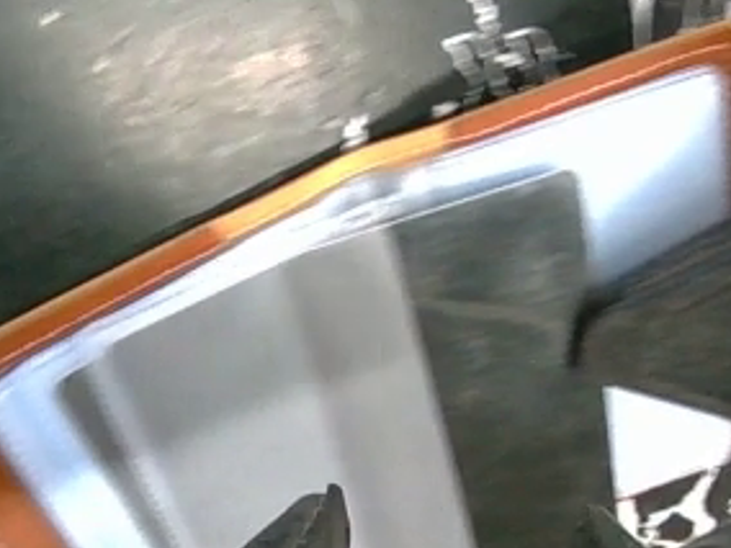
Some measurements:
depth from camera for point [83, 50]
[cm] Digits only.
15.1
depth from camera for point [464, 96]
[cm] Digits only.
18.4
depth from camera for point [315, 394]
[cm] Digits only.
17.6
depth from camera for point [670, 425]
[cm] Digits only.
21.0
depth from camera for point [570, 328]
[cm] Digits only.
18.9
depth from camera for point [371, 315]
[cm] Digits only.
17.5
